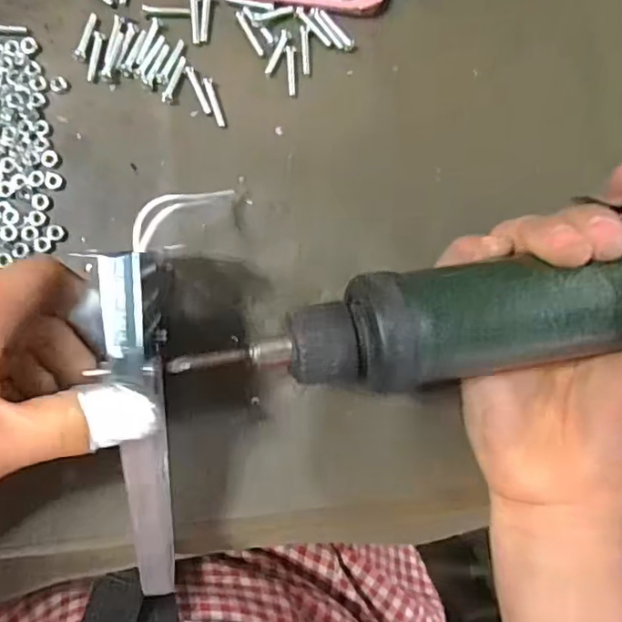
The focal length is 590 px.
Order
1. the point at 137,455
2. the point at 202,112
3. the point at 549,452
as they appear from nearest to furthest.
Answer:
the point at 137,455 → the point at 549,452 → the point at 202,112

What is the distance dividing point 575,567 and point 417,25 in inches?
9.71

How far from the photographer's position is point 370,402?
0.878 feet

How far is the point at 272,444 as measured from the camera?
26.2cm

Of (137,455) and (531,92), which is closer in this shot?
(137,455)

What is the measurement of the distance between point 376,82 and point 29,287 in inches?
7.49

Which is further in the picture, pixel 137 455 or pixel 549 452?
pixel 549 452

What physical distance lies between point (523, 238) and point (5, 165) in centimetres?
21.2

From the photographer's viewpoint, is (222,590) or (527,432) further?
(222,590)

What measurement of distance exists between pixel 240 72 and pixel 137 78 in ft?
0.155

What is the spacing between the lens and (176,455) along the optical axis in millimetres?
252

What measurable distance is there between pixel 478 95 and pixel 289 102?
94 mm

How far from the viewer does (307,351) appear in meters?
0.201

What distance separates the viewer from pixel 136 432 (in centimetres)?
17.7

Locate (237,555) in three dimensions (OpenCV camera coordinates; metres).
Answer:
(-0.047, 0.149, 0.356)

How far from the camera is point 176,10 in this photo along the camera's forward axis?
267mm

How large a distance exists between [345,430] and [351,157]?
12.6 centimetres

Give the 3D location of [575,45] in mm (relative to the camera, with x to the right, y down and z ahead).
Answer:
(129, -134, 322)

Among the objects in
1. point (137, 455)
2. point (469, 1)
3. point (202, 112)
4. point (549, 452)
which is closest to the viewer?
point (137, 455)

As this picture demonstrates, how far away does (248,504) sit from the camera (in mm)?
260

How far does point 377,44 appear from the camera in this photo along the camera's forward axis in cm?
29.1

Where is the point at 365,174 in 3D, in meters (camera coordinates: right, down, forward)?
(0.023, -0.064, 0.285)

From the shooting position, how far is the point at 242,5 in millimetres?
274
